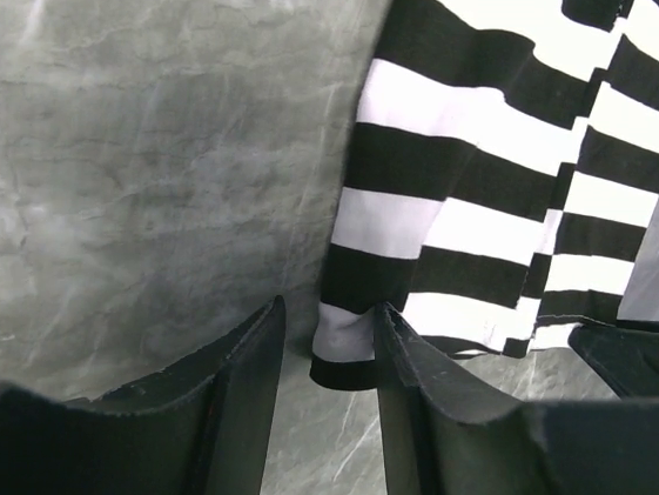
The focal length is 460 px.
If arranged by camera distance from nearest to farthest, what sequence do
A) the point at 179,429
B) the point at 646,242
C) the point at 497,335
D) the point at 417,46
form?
the point at 179,429
the point at 417,46
the point at 497,335
the point at 646,242

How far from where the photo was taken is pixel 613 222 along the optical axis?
22.7 centimetres

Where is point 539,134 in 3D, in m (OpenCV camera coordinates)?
(0.080, -0.043, 0.173)

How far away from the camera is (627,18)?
18.3cm

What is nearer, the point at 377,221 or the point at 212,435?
the point at 212,435

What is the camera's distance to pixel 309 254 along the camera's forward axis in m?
0.153

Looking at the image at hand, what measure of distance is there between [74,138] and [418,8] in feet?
0.329

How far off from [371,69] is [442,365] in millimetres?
92

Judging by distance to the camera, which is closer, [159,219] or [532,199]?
[159,219]

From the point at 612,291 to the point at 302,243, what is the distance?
0.189m

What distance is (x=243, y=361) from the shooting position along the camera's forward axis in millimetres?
95

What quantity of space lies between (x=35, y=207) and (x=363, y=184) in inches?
3.49

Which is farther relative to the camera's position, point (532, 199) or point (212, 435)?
point (532, 199)

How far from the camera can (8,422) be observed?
0.036 metres

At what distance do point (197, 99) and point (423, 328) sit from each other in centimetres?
11.3

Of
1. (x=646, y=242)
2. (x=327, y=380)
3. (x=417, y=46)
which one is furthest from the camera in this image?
(x=646, y=242)

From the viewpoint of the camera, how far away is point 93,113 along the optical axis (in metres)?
0.109

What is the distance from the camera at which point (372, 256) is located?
15.1 centimetres

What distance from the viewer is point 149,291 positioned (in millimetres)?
130

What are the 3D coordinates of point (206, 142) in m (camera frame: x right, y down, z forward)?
(-0.033, -0.028, 0.124)

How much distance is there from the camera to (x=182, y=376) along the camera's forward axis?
83 mm

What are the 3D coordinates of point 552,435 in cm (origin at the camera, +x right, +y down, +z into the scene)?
(1.6, 1.3, 3.1)
